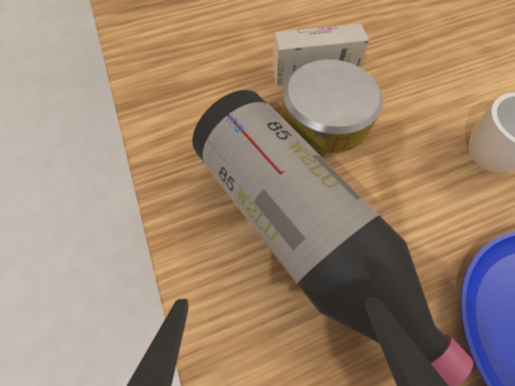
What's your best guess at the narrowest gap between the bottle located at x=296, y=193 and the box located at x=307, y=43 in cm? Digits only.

6

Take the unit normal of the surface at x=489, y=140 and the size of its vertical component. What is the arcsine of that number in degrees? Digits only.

5

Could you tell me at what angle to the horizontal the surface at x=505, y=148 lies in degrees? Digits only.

87

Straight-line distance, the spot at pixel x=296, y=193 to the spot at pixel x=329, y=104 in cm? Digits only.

11

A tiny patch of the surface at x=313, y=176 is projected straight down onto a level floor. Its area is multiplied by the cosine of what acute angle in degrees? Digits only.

11

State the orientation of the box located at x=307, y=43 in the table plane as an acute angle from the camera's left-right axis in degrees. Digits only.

8

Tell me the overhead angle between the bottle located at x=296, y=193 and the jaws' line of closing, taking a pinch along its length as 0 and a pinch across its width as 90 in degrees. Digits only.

54

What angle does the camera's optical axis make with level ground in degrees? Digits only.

63

